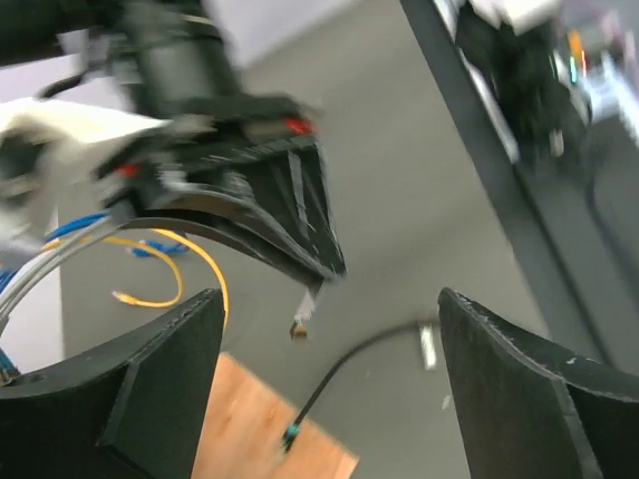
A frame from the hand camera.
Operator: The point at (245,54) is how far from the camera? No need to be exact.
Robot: 72cm.
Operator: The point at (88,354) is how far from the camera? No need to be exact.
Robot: 9cm.
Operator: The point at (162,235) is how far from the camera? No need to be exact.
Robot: 68cm.
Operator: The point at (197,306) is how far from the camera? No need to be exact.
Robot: 13cm.
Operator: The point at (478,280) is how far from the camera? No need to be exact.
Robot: 47cm.
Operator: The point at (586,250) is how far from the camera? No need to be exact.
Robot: 42cm.
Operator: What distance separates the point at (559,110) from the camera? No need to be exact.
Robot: 45cm.
